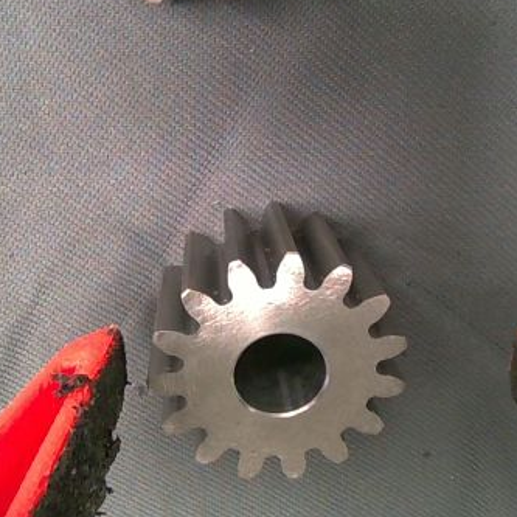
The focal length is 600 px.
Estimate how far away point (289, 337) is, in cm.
10.8
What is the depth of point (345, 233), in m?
0.115
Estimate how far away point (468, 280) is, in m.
0.122
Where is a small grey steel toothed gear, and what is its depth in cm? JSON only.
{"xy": [295, 303], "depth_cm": 9.2}
